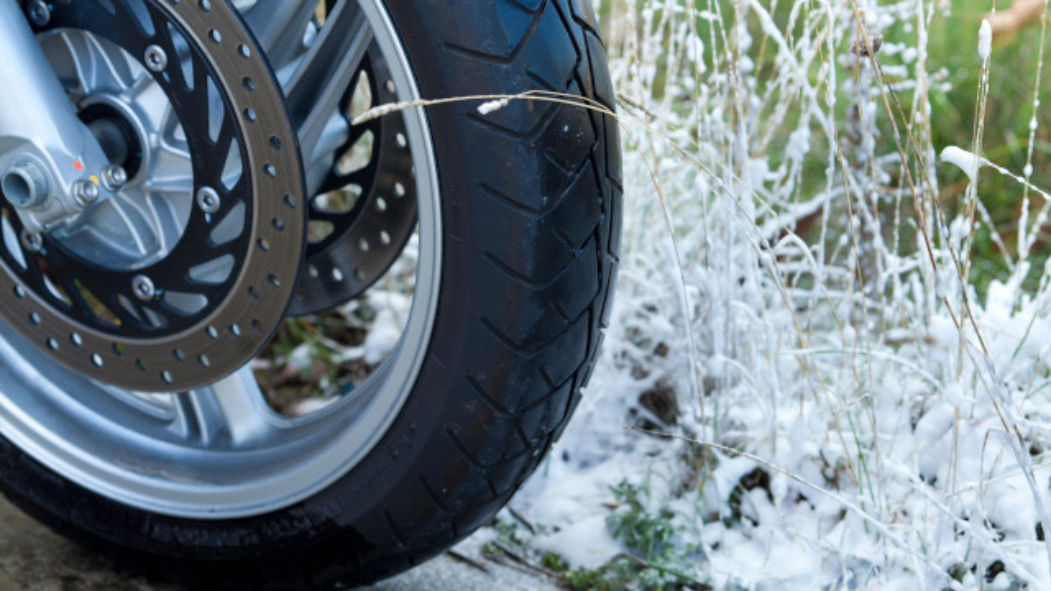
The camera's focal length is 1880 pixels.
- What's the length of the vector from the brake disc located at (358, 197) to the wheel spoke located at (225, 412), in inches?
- roughly 6.1 in
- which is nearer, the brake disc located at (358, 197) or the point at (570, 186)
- the point at (570, 186)
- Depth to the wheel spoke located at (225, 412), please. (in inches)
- roughly 44.5 in
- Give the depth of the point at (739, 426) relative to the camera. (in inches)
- roughly 47.6 in
